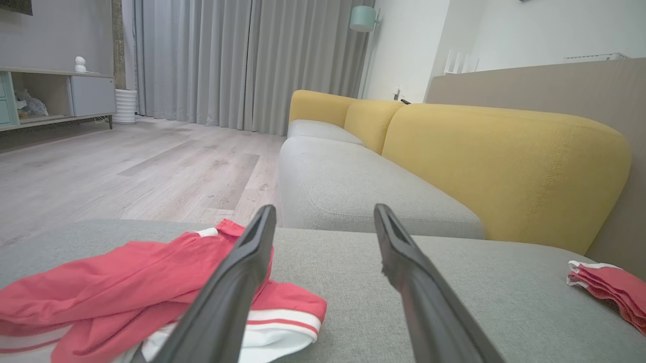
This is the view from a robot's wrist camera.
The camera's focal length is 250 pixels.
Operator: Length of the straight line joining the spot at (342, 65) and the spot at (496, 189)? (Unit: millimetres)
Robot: roughly 3180 millimetres
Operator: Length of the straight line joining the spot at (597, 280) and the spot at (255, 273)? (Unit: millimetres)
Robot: roughly 518 millimetres
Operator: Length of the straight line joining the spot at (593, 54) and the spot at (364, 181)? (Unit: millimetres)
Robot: roughly 1205 millimetres
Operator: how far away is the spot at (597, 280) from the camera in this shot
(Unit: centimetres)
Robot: Close to 34.7 centimetres.
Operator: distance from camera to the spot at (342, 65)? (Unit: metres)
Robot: The camera is 3.393 metres from the spot at (342, 65).
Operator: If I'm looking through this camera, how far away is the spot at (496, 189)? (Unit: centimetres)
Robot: About 75.8 centimetres from the camera.
